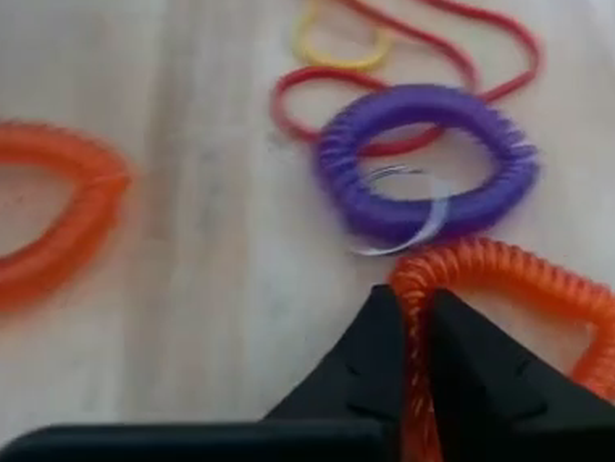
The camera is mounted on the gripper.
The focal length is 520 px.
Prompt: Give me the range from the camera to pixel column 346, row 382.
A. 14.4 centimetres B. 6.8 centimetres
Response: B.

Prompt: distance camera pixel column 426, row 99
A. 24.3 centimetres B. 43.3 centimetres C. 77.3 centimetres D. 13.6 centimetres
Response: D.

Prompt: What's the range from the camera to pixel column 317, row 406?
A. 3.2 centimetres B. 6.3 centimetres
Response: B.

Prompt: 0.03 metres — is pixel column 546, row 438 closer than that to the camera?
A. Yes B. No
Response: B.

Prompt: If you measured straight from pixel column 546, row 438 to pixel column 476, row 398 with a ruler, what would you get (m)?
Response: 0.018 metres.

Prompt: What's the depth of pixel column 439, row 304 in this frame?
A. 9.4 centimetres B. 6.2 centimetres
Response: A.

